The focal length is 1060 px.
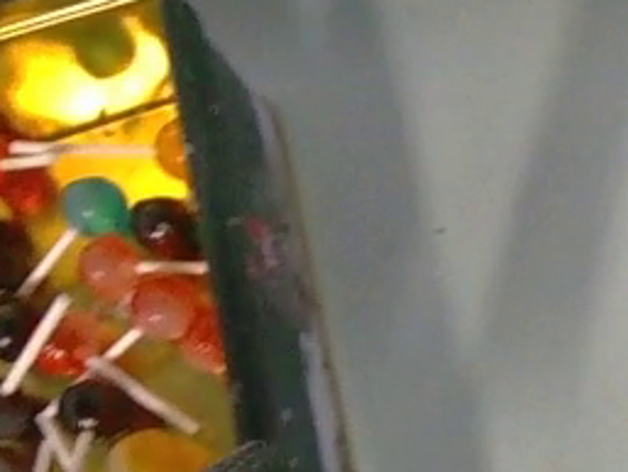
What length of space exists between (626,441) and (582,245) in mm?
46

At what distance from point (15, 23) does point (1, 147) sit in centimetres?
4.0

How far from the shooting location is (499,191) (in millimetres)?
243

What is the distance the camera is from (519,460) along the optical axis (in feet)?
0.716

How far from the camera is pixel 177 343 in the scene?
246 mm

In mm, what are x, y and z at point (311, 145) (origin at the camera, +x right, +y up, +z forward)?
(1, 21, 265)

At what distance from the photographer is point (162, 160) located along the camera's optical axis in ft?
0.854

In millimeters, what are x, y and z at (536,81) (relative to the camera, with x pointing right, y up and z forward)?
(53, 37, 251)

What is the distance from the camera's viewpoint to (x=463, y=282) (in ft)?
0.781

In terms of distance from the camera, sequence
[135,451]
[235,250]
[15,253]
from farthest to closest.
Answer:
[15,253] → [135,451] → [235,250]

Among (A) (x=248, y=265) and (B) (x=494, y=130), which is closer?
(A) (x=248, y=265)

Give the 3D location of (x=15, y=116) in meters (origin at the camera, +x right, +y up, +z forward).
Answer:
(-0.064, 0.026, 0.268)

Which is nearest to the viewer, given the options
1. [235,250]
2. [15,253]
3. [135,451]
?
[235,250]

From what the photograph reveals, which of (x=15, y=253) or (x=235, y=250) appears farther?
(x=15, y=253)

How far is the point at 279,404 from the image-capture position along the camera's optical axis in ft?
0.635

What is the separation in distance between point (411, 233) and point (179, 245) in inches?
2.01

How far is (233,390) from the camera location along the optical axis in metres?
0.187

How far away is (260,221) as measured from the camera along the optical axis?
0.221 meters

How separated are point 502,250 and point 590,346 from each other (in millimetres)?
31

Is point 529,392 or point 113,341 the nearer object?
point 529,392

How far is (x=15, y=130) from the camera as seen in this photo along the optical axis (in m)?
0.272

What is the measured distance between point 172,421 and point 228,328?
0.053 metres

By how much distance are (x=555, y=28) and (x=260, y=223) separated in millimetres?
90
